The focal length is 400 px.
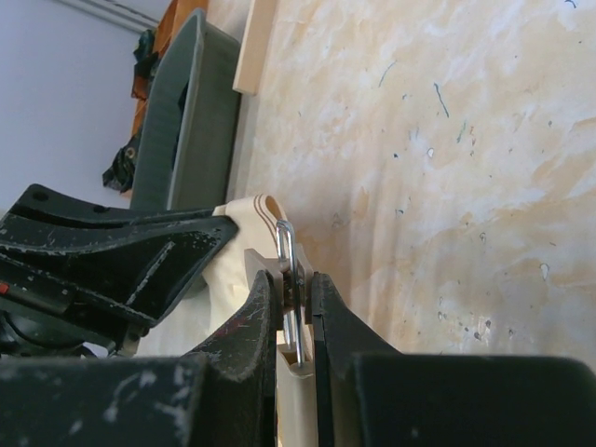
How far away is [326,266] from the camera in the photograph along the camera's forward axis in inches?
10.59

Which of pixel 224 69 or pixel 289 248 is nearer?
pixel 289 248

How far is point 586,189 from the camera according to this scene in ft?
0.46

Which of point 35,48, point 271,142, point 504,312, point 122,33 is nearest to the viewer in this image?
point 504,312

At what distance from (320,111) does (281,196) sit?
0.254 ft

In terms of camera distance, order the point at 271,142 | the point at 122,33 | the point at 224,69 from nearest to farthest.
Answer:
the point at 271,142
the point at 224,69
the point at 122,33

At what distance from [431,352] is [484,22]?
16.2 centimetres

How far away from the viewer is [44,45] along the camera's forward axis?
2.623ft

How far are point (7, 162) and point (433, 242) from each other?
0.85 metres

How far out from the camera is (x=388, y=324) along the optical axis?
0.21 metres

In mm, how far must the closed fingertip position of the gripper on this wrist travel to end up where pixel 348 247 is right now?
108

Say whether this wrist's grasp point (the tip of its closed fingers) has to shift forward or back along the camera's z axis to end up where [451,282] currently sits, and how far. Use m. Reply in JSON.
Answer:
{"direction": "forward", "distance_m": 0.034}

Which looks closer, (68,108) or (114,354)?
(114,354)

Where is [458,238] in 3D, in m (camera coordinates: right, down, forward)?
(0.075, 0.007, 0.184)

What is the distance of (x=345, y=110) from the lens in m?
0.28

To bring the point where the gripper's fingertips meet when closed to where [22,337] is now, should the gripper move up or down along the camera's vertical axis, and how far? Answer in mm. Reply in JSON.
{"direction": "down", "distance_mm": 47}

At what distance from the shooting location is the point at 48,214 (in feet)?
0.75

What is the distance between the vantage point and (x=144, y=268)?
23.8 cm

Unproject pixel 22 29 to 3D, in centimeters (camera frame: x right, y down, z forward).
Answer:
(-52.3, -37.0, 78.2)

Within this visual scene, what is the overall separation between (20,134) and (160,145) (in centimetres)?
34.8

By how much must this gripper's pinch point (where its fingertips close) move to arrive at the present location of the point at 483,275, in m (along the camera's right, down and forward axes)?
(0.078, 0.001, 0.021)

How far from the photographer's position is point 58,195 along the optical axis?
24.2 cm

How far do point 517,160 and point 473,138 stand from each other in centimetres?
2.7

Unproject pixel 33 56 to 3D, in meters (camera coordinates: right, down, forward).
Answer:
(-0.509, -0.323, 0.792)

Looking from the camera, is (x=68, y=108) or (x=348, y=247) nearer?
(x=348, y=247)

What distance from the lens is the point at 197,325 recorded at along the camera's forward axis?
0.46 m

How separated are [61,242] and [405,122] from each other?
19.9 cm
